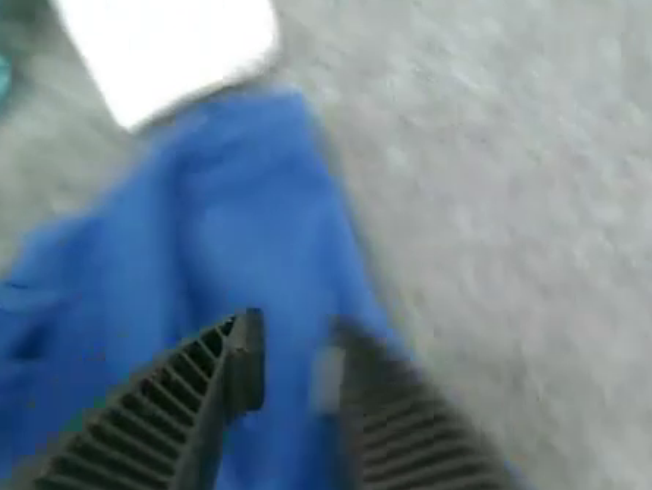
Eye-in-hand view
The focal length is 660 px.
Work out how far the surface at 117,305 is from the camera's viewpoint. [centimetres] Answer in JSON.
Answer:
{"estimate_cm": 17.4}
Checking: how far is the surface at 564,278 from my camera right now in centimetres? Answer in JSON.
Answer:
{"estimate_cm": 24.6}
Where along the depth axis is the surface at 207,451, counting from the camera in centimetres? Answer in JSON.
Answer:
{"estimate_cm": 10.3}
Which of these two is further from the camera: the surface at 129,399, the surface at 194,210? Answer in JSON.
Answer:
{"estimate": "surface at 194,210"}
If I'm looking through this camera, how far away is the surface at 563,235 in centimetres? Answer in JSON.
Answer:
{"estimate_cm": 24.9}
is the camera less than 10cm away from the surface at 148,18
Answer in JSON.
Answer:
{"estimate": false}
